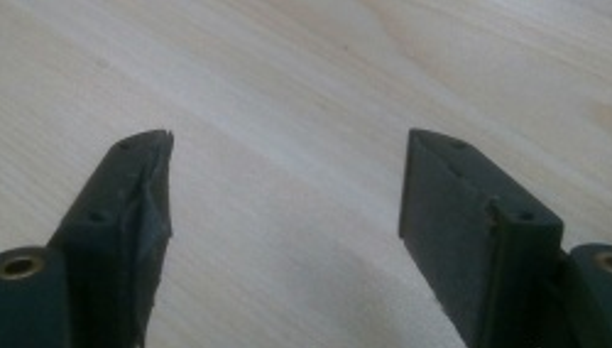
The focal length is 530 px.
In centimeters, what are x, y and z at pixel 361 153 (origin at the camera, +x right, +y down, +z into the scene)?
(1.5, -0.6, 15.6)

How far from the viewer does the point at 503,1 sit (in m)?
0.177

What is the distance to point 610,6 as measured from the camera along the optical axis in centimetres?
17.7

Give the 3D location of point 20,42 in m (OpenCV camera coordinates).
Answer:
(-0.097, -0.044, 0.168)

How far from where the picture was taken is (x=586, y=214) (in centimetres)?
15.1

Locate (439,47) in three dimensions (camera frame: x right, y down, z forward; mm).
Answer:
(41, -40, 170)

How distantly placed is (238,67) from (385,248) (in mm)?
71

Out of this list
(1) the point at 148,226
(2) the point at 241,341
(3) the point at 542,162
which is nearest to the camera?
(1) the point at 148,226

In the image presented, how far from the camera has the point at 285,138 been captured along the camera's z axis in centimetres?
15.7

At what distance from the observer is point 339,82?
0.165 meters

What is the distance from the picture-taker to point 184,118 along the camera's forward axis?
0.519 feet

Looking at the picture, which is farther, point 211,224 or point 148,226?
point 211,224

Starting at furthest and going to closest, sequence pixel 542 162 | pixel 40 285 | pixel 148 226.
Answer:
1. pixel 542 162
2. pixel 148 226
3. pixel 40 285

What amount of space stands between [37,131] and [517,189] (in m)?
0.136

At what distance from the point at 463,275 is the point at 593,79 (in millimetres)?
111

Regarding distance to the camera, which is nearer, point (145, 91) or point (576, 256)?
point (576, 256)

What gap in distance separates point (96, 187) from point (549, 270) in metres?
0.064

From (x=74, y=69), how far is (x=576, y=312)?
0.152 meters

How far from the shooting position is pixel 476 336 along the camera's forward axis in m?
0.082

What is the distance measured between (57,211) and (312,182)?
2.87 inches

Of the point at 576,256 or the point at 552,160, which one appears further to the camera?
the point at 552,160

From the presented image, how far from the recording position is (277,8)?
0.176 meters

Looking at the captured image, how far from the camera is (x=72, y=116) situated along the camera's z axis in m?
0.157
